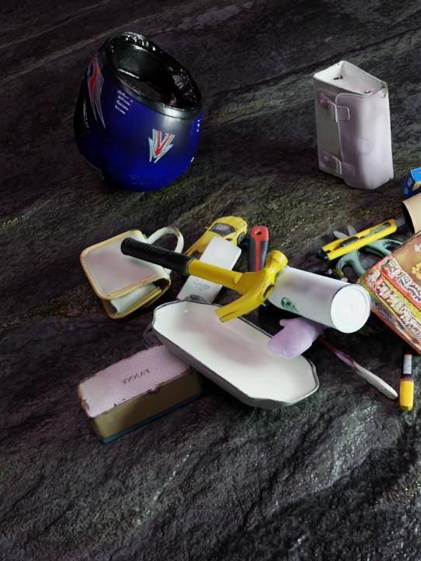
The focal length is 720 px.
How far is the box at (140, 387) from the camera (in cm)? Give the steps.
Edge pixels: (91, 425), (197, 373)
Physical span parallel to the image plane ≈ 17.1 cm
Apparent span = √((197 − 91)² + (425 − 373)²) = 118 px
Distance from the camera = focal length × physical span ÷ apparent span = 720 × 17.1 ÷ 118 = 104.3 cm
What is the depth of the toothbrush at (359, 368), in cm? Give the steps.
Edge pixels: (318, 337), (397, 398)
Physical span parallel to the image plane ≈ 14.4 cm
Apparent span = √((397 − 318)² + (398 − 337)²) = 100 px
Distance from the camera = focal length × physical span ÷ apparent span = 720 × 14.4 ÷ 100 = 103.7 cm
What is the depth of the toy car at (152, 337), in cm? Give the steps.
Edge pixels: (143, 344), (201, 296)
Physical span parallel to the image plane ≈ 11.9 cm
Apparent span = √((201 − 143)² + (344 − 296)²) = 75 px
Distance from the camera = focal length × physical span ÷ apparent span = 720 × 11.9 ÷ 75 = 114.2 cm
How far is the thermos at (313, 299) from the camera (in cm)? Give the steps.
Edge pixels: (275, 279), (369, 315)
Physical span parallel to the image plane ≈ 14.8 cm
Apparent span = √((369 − 275)² + (315 − 279)²) = 101 px
Distance from the camera = focal length × physical span ÷ apparent span = 720 × 14.8 ÷ 101 = 105.5 cm
